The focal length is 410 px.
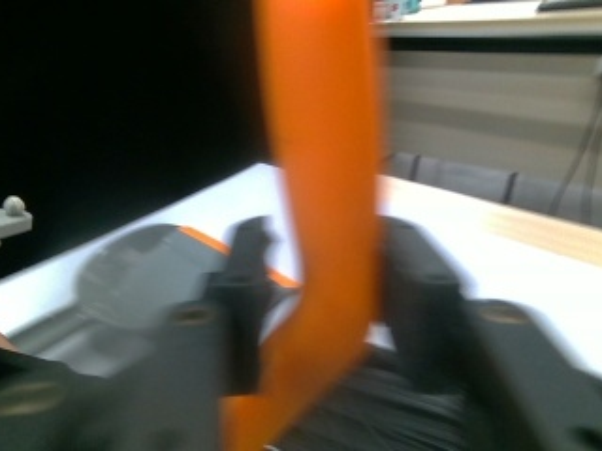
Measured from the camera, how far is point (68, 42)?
66.1 centimetres

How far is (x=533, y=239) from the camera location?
42.3cm

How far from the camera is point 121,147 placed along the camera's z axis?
764 mm

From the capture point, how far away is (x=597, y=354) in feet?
0.901

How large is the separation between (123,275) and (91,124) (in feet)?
1.471

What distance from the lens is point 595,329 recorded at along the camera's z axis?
0.292 metres

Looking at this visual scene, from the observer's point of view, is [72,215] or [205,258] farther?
[72,215]

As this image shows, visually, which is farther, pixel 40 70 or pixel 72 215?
pixel 72 215

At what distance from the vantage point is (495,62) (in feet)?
4.242

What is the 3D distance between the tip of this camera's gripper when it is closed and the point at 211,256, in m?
0.307

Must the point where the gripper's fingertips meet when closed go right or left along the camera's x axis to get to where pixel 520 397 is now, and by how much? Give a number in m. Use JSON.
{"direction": "right", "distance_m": 0.022}

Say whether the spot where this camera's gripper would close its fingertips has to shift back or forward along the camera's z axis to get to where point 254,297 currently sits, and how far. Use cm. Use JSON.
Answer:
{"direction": "back", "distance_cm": 3.9}

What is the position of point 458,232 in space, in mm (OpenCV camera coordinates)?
(155, 6, 412)

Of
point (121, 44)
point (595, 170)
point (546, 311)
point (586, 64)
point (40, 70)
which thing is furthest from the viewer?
point (595, 170)

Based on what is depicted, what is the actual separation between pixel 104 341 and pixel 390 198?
358 millimetres

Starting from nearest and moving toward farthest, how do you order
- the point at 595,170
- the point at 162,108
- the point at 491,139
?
the point at 162,108, the point at 595,170, the point at 491,139

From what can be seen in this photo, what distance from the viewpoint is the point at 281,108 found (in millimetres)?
79

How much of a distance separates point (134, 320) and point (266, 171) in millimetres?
308

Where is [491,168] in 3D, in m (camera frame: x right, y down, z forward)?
(0.655, -0.198, 1.430)

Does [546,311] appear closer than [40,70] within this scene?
Yes

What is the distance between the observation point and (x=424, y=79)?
4.768 feet

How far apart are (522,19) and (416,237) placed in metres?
1.095

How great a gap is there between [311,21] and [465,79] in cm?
146.8

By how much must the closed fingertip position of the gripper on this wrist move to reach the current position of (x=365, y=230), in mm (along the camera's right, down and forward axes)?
(9, -5, -28)

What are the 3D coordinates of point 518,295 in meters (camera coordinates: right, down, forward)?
(0.170, 0.055, 0.327)

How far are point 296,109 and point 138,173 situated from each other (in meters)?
0.789

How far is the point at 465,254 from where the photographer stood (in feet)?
1.247
